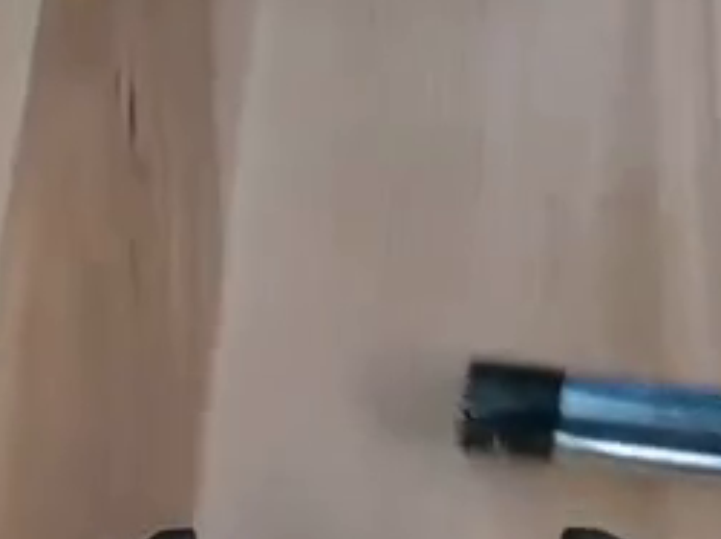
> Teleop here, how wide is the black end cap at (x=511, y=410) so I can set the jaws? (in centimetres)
1.4
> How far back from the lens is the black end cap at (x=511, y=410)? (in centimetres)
13.3
